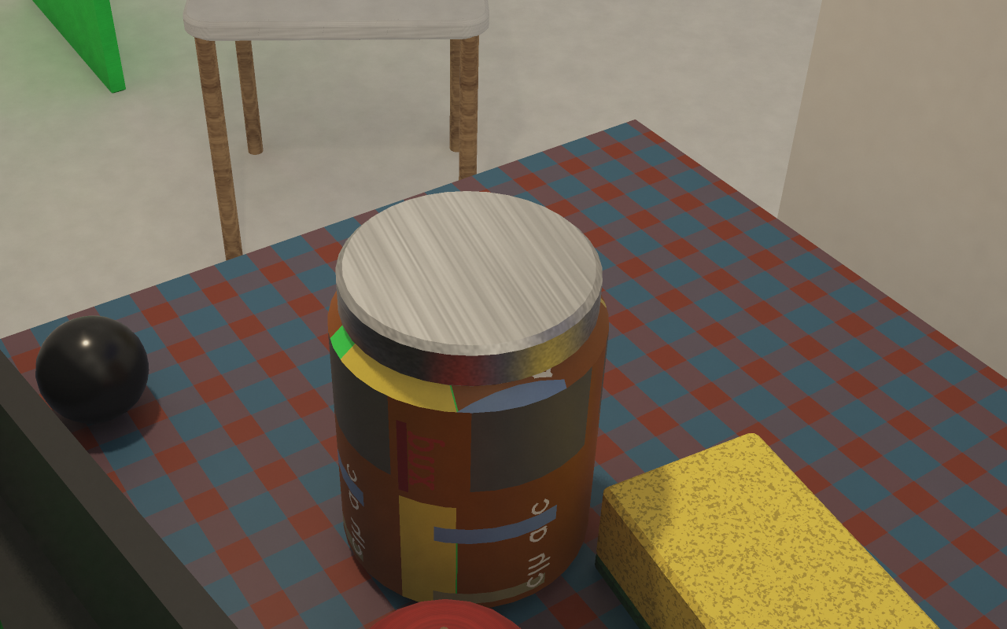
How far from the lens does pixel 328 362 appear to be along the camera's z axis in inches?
19.50

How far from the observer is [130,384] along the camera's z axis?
450 mm

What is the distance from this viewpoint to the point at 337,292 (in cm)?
35.6

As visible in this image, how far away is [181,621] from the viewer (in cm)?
30.8

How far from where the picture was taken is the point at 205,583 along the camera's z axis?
1.345 feet

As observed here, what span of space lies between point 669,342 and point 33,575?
0.26 m

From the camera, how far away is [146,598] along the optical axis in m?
0.32

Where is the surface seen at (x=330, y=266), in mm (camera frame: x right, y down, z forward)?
(-76, -21, 544)

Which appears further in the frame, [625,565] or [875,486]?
[875,486]

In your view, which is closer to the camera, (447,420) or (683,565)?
(447,420)

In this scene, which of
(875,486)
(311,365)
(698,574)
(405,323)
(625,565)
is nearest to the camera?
(405,323)

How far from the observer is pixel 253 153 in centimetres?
233.2

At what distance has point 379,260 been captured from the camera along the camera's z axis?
14.22 inches

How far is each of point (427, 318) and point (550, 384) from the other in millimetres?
39

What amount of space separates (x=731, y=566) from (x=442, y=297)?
12.0cm

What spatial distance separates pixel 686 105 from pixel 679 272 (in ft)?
6.68

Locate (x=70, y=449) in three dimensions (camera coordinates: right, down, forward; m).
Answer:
(-0.123, 0.038, 0.352)

